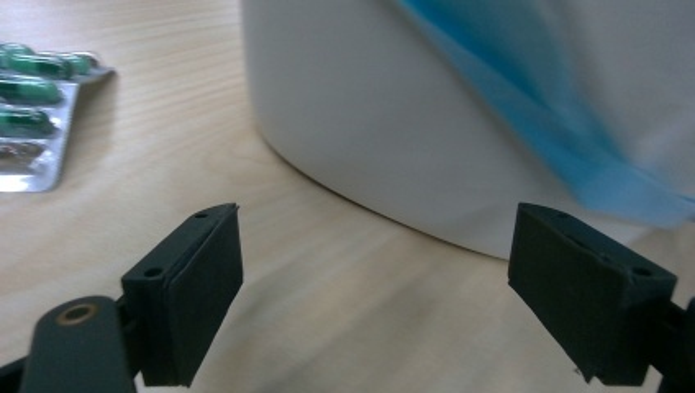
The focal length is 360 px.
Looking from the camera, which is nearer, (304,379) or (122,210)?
(304,379)

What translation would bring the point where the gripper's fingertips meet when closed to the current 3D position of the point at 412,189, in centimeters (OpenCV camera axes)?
(1.5, -1.0, 2.5)

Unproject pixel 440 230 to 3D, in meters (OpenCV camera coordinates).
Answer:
(0.037, 0.013, 0.144)

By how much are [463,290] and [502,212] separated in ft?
0.111

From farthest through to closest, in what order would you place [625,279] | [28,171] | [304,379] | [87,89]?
[87,89] → [28,171] → [304,379] → [625,279]

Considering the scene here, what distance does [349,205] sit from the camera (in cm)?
15.1

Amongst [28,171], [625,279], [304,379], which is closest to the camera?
[625,279]

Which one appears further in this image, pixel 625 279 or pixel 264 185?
pixel 264 185

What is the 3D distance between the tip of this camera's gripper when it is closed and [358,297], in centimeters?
3.1

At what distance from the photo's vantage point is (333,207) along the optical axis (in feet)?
0.486

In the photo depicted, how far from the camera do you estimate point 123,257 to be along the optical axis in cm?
11.9

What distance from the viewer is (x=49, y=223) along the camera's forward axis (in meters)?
0.121

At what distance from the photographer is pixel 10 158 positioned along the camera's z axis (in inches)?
4.91

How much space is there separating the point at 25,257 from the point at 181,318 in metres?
0.086

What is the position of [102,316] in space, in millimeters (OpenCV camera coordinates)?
(-40, 20, 58)

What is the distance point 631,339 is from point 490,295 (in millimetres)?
72

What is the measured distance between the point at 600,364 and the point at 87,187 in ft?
0.537

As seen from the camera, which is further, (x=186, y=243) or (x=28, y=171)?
(x=28, y=171)

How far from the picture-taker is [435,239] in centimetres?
14.7

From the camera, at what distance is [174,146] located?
5.99 inches

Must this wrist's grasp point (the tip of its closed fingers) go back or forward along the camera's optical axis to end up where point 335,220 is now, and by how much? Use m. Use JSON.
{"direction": "forward", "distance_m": 0.031}

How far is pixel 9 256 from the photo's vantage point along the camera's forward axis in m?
0.112

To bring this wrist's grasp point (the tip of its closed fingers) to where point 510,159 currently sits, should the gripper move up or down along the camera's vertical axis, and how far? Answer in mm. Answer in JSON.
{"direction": "up", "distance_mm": 19}

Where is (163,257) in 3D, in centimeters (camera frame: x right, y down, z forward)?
(-3.5, 1.2, 6.7)

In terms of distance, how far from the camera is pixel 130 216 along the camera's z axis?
0.421 ft

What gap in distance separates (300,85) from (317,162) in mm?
32

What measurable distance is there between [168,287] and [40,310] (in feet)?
0.248
